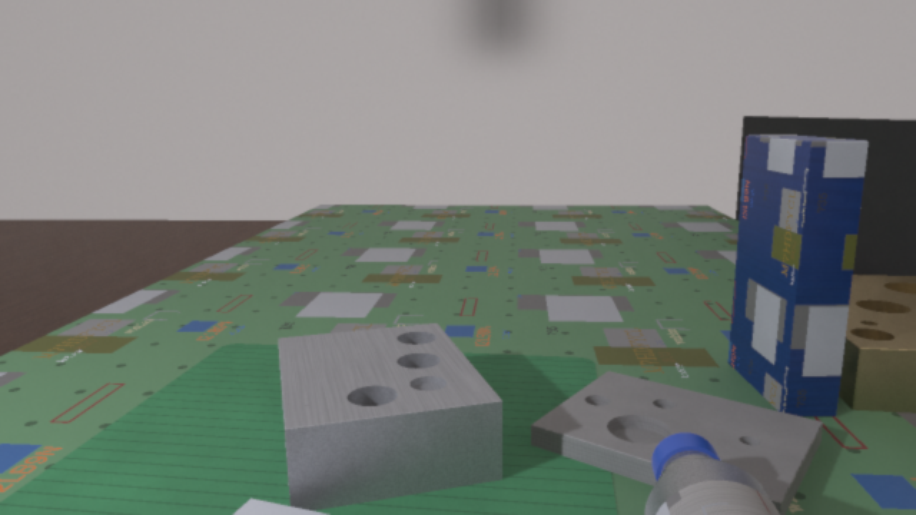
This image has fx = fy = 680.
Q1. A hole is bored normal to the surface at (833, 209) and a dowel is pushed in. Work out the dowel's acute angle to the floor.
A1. 0°

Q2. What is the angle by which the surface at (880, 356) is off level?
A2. 89°

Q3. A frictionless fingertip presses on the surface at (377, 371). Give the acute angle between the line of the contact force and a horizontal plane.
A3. 90°

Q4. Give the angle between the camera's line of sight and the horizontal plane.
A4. 12°

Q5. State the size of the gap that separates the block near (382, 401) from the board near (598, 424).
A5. 3 centimetres

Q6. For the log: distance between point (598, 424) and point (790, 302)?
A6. 14 centimetres

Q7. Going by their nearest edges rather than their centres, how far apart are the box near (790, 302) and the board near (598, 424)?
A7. 2 centimetres

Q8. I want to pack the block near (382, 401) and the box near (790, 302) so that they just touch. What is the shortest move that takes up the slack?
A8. 19 centimetres

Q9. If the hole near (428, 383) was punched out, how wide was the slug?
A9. 2 centimetres

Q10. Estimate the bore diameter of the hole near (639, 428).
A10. 4 centimetres

